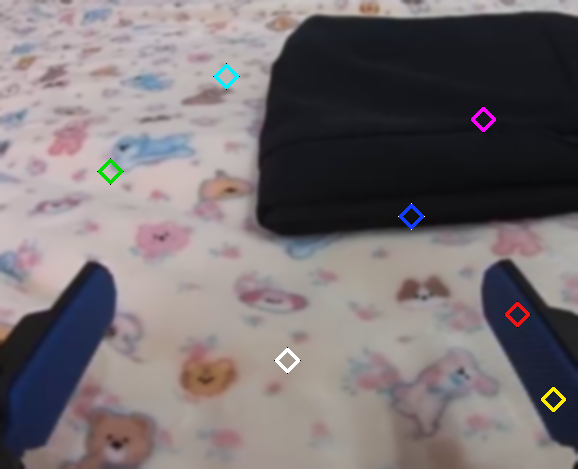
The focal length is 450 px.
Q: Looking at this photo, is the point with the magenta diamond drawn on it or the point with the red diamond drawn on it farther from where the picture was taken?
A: point with the magenta diamond drawn on it
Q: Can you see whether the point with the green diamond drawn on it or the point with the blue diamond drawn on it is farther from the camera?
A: point with the green diamond drawn on it
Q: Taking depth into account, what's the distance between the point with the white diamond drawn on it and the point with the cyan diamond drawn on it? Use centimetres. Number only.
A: 27.7
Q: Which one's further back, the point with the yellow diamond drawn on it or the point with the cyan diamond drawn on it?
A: point with the cyan diamond drawn on it
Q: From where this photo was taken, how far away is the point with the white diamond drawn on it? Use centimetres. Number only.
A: 15.7
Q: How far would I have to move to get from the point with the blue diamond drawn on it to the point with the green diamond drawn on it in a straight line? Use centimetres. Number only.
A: 17.5
